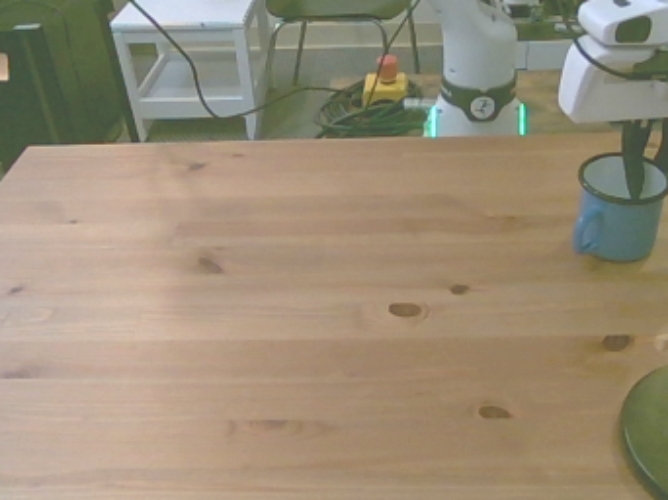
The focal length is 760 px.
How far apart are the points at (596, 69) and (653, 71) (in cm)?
5.8
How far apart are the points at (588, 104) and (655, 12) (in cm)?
9.9
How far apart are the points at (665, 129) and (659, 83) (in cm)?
6.9
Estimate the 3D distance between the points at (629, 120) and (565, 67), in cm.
8.3
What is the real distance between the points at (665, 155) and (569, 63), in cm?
14.7
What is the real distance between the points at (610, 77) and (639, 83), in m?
0.030
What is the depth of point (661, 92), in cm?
70.7
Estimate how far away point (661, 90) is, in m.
0.706
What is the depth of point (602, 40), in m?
0.660
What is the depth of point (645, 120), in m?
0.728
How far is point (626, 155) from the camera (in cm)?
75.1
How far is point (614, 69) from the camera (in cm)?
69.2
